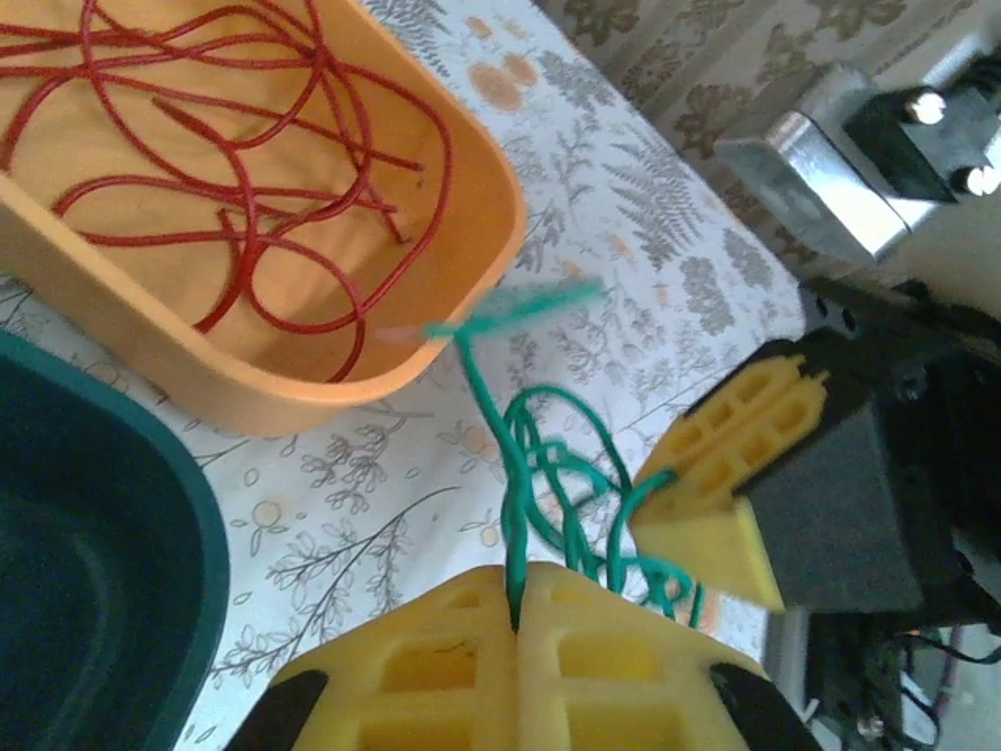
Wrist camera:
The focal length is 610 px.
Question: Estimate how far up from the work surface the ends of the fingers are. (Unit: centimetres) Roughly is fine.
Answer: The drop is 13 cm.

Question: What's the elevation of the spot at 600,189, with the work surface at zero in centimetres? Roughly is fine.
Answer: It's 0 cm up.

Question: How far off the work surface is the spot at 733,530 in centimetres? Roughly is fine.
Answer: It's 12 cm up.

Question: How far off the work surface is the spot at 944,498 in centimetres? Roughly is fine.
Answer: It's 15 cm up.

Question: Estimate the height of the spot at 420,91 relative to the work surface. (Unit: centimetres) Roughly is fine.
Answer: It's 6 cm up.

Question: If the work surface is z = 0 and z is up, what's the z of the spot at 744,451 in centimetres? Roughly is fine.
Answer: Its height is 13 cm.

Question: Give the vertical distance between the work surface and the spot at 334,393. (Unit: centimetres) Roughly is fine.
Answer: Its height is 7 cm.

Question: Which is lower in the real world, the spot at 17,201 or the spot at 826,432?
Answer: The spot at 17,201 is lower.

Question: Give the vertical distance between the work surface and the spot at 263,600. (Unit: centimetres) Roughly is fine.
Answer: Its height is 0 cm.

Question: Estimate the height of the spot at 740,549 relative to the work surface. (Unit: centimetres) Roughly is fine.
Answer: Its height is 12 cm.

